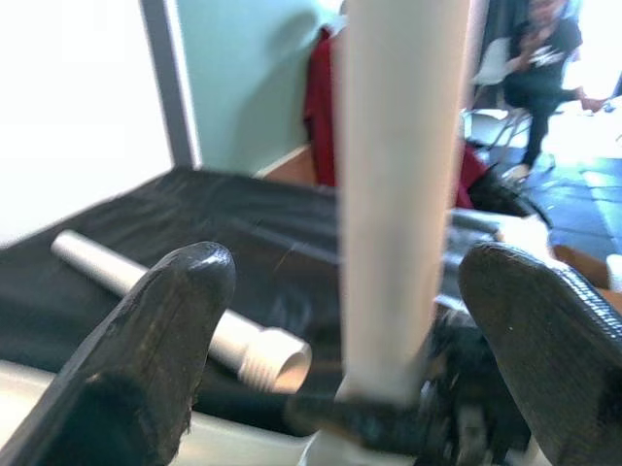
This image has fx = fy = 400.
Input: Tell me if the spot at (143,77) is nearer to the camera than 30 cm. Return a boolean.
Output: False
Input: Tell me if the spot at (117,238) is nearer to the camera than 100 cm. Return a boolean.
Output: True
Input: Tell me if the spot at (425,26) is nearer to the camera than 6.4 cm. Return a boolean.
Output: False
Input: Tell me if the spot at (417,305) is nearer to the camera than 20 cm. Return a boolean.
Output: True
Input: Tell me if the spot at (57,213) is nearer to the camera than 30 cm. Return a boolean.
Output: False
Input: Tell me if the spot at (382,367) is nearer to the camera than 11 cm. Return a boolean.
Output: False
